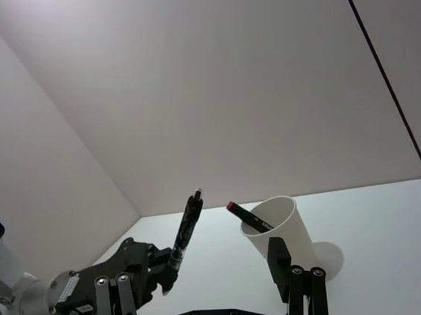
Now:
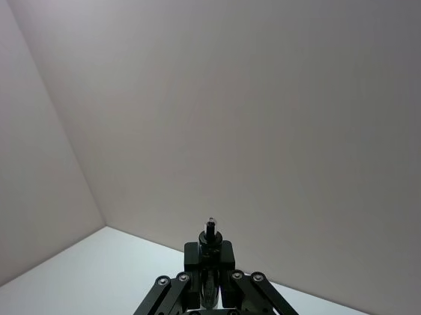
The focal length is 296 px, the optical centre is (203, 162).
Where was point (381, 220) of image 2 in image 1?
[342, 110]
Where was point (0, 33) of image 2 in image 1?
[21, 78]
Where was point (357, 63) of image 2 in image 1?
[293, 12]
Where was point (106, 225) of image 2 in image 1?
[142, 216]
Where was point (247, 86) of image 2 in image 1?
[228, 52]
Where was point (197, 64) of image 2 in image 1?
[188, 49]
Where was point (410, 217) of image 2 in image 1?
[357, 100]
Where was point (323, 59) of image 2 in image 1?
[272, 17]
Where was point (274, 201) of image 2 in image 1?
[270, 130]
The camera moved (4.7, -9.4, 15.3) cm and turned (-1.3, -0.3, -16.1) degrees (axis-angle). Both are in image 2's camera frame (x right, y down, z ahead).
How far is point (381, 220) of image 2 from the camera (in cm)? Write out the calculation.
In image 1: (342, 110)
Lens distortion: small
Without the rotation = (342, 110) rotated by (1.3, 0.3, 16.1) degrees = (354, 144)
Shift in y = 144 - 220 = -76 px
Pixels from centre = 144 - 162 = -18 px
Depth = (focal length * move down - pixels from centre * move ahead) / shift = (296 * (-9.4) - (-18) * 15.3) / (-76) = (-2782.4 - (-275.4)) / (-76) = -2507 / (-76) = 33.0 cm
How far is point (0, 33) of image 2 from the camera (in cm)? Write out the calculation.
In image 1: (21, 78)
Lens distortion: small
Without the rotation = (21, 78) rotated by (1.3, 0.3, 16.1) degrees = (53, 24)
Shift in x = 53 - 0 = 53 px
Pixels from centre = 53 - 203 = -150 px
Depth = (focal length * move right - pixels from centre * move ahead) / shift = (296 * 4.7 - (-150) * 15.3) / 53 = (1391.2 - (-2295)) / 53 = 3686.2 / 53 = 69.6 cm
